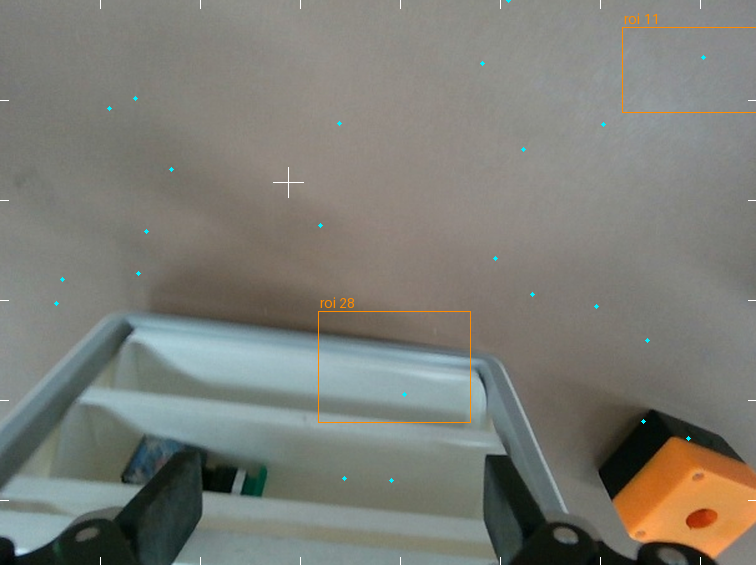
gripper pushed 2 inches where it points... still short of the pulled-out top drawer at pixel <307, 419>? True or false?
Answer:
true
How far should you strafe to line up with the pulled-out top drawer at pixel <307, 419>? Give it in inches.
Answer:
The left/right displacement of the pulled-out top drawer at pixel <307, 419> relative to the tool tip is 1.1 inches left.
